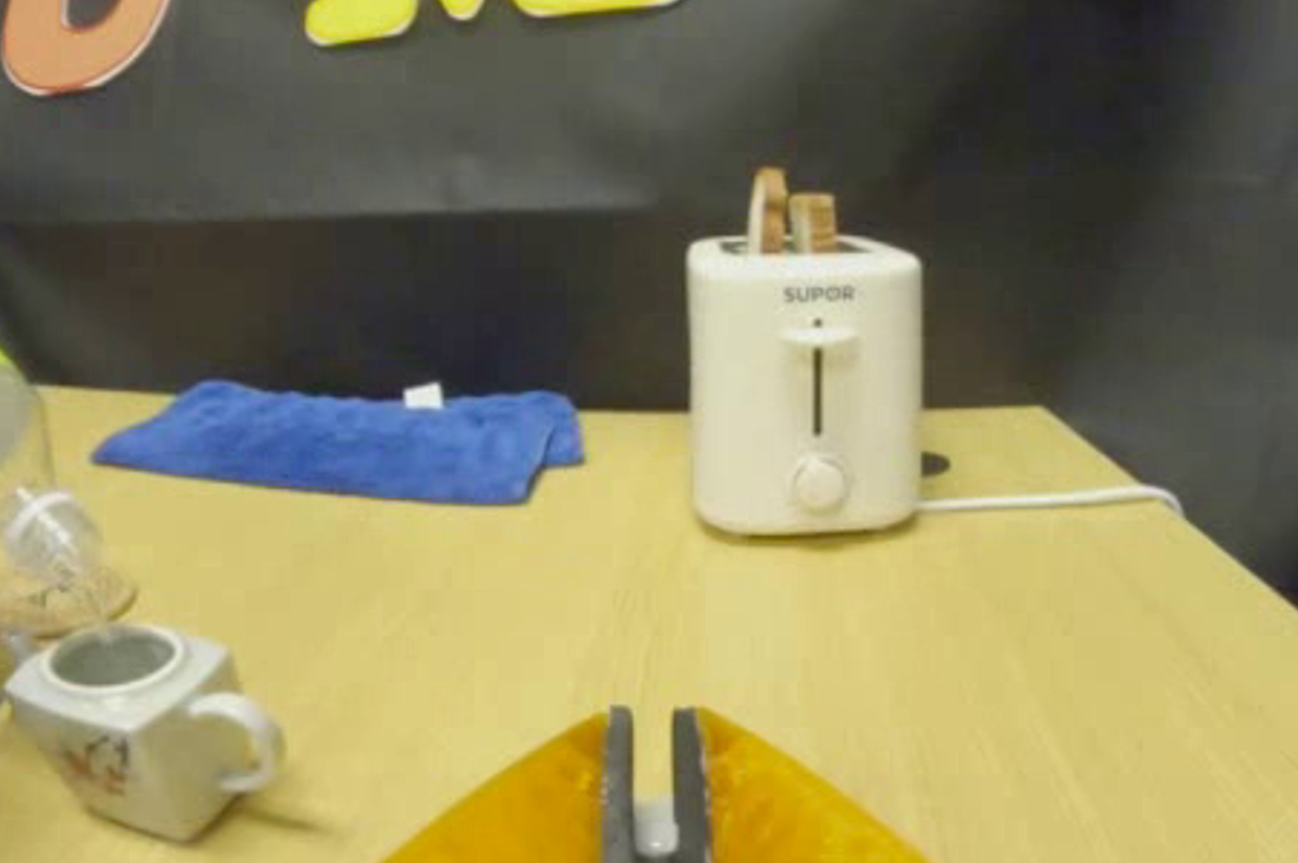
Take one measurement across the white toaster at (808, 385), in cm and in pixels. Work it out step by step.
True span: about 12.0 cm
Opposite edges: (692, 385), (919, 385)
Apparent span = 919 - 692 = 227 px
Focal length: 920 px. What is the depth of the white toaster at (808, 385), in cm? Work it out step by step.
Distance from the camera = focal length * true span / apparent span = 920 * 12.0 / 227 = 48.6 cm
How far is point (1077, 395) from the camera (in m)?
0.676
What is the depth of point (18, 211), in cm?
84.4
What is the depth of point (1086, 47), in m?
0.591
